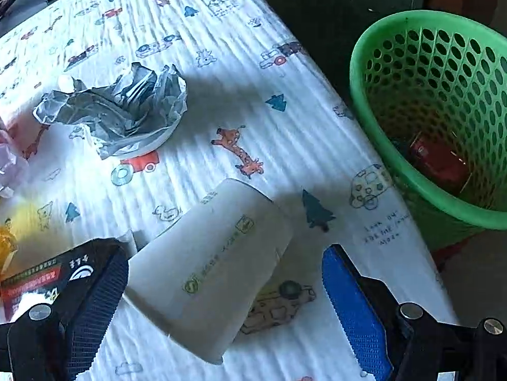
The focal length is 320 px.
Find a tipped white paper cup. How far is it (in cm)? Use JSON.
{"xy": [211, 270], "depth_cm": 14.2}
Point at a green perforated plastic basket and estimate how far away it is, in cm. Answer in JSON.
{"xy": [465, 111], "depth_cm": 35.7}
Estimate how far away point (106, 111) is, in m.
0.204
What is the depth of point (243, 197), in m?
0.165
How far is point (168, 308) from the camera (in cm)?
12.9
